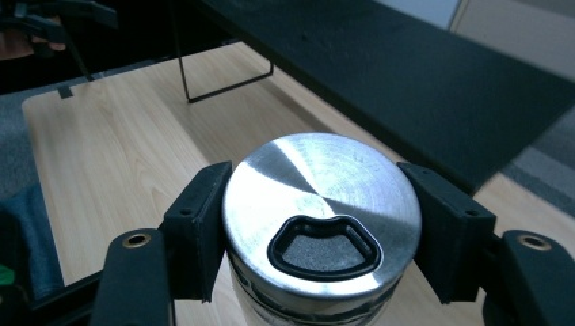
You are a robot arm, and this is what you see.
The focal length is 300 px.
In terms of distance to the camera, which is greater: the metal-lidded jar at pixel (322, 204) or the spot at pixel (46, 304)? metal-lidded jar at pixel (322, 204)
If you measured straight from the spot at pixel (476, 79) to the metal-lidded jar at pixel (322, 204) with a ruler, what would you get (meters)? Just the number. 0.250
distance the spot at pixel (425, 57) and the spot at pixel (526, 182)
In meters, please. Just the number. 1.290
